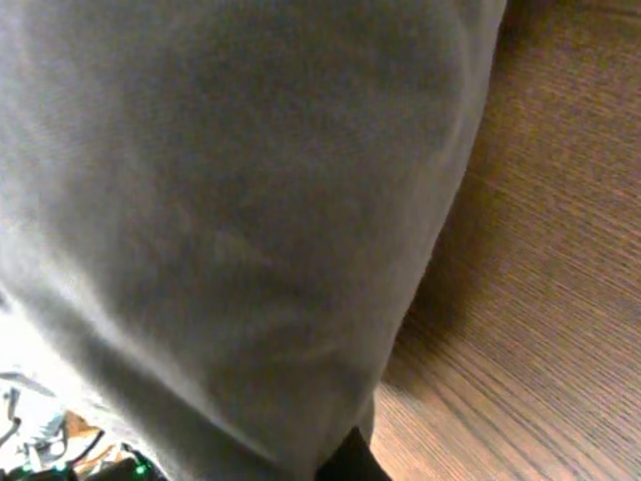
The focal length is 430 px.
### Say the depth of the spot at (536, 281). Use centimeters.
16.4

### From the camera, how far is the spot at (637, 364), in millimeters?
146

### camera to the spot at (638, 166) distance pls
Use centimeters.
13.6

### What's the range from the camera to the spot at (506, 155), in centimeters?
16.3

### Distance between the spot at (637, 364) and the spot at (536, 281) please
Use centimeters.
3.9

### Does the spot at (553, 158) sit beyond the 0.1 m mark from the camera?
Yes.

